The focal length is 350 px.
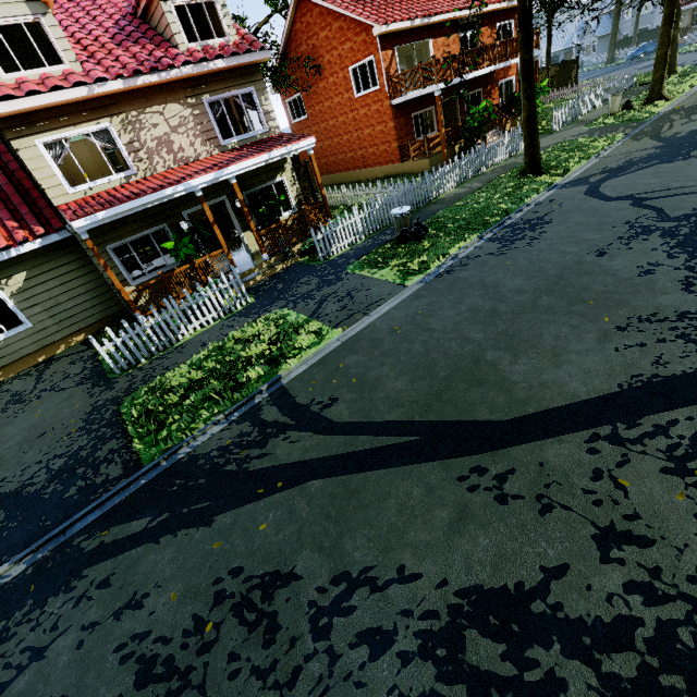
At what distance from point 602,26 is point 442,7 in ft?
210

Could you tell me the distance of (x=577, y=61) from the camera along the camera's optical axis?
31781mm

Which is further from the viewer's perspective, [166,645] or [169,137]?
[169,137]

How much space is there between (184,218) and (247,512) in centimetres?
1100

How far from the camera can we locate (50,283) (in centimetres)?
1109

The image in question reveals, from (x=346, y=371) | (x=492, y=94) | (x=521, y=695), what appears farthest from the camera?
(x=492, y=94)

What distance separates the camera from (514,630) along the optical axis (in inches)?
115

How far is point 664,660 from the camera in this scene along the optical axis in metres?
2.56

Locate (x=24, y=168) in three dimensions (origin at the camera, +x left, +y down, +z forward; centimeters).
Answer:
(1034, -575, 1112)

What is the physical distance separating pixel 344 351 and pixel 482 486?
3918 mm

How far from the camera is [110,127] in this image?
10320mm

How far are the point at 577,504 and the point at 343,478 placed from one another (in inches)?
104

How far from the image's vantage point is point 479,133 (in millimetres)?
19344

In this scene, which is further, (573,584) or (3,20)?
(3,20)

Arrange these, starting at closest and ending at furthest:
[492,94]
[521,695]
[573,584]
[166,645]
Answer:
1. [521,695]
2. [573,584]
3. [166,645]
4. [492,94]

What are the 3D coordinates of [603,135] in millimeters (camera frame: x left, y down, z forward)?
(-11628, -9694, 15867)

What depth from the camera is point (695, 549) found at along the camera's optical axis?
9.95 ft

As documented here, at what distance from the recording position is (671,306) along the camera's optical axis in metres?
5.59

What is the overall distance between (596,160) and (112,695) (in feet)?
61.1

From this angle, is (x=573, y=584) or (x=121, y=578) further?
(x=121, y=578)

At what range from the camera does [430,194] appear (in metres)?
14.5

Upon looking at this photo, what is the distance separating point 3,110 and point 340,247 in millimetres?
9402

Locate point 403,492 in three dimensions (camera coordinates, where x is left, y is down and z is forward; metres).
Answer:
(-0.67, 1.75, 4.23)
